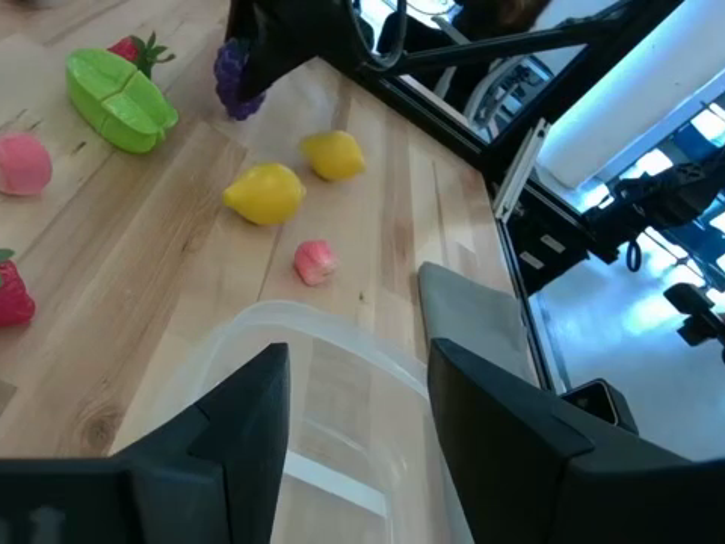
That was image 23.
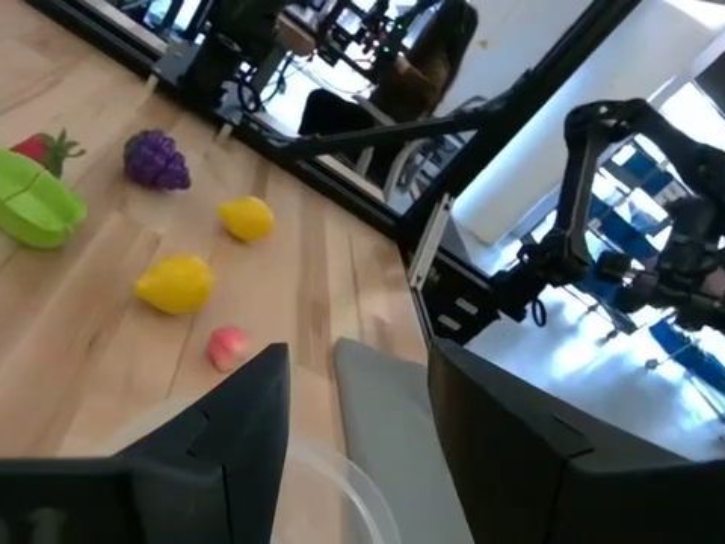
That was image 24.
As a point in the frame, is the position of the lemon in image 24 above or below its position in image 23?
Below.

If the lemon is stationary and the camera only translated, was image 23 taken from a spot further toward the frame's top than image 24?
No.

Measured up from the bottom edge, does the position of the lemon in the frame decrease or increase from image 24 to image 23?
Increase.

